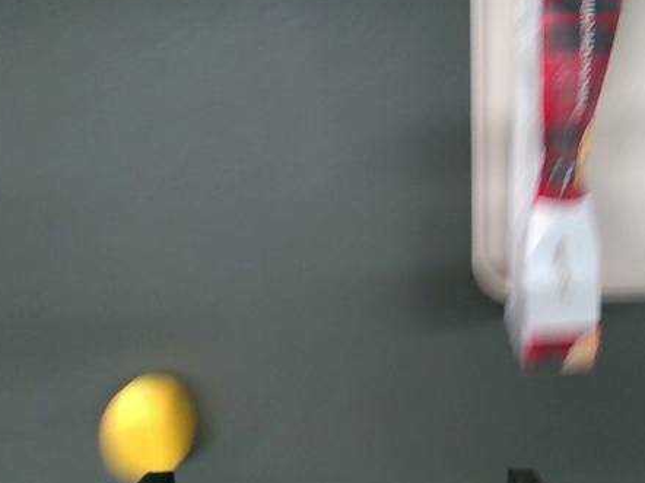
What depth does the camera see point (222, 216) at (millimeters)?
382 millimeters
Where in the image can you see any box?
(572, 196)
